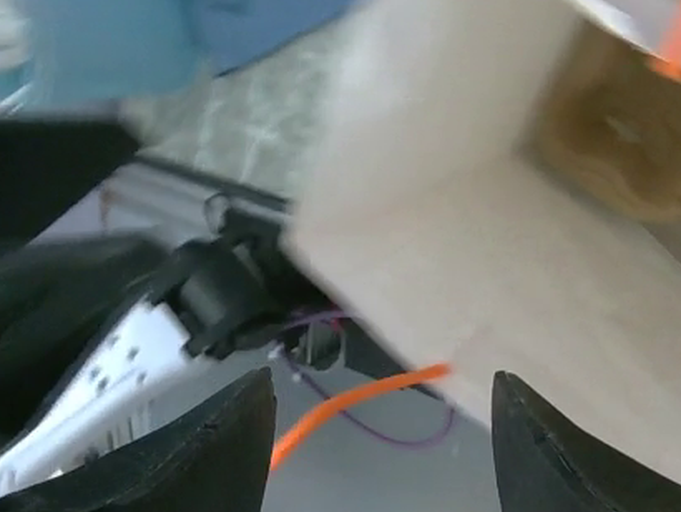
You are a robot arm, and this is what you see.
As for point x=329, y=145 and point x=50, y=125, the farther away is point x=50, y=125.
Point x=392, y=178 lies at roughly 10 inches from the camera.
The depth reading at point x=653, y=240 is 15 inches.
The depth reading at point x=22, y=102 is 21 inches.
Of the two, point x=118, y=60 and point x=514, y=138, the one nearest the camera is point x=514, y=138.
